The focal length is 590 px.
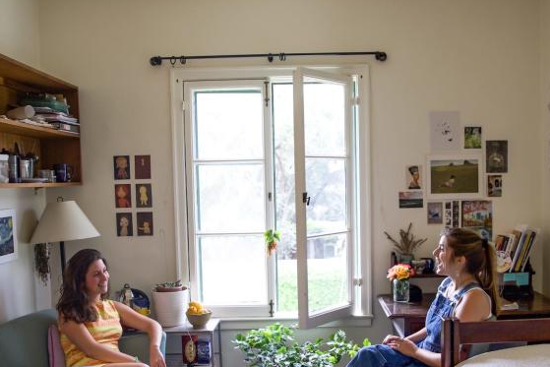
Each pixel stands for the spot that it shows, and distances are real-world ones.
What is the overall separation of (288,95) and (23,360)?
2.08 m

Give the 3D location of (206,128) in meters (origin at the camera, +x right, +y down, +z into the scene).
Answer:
(-0.42, -0.34, 3.67)

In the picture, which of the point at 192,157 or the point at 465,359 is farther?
the point at 192,157

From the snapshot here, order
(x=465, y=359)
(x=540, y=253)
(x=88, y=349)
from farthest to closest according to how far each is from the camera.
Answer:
(x=540, y=253) > (x=88, y=349) > (x=465, y=359)

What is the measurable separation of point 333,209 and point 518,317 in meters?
1.19

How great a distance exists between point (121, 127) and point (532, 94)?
251 cm

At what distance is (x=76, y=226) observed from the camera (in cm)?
319

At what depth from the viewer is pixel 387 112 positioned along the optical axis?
3572 mm

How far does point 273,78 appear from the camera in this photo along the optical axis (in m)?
3.63

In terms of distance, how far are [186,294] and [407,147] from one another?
1597mm

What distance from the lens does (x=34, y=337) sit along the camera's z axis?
2.95 m

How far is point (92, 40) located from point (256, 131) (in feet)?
3.68

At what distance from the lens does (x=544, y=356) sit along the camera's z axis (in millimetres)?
2141

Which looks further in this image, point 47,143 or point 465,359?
point 47,143

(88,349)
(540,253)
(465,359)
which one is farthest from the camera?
(540,253)

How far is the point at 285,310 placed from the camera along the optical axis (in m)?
3.64

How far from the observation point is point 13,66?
285cm

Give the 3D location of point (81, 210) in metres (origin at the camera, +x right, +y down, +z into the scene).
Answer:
(-1.14, 0.16, 3.51)

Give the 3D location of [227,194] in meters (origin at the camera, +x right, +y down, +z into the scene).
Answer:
(-0.29, 0.07, 3.66)

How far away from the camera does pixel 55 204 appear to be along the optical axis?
3.22 metres

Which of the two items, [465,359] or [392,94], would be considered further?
[392,94]

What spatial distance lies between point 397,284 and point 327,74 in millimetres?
1276

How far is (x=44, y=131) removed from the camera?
3.14 meters
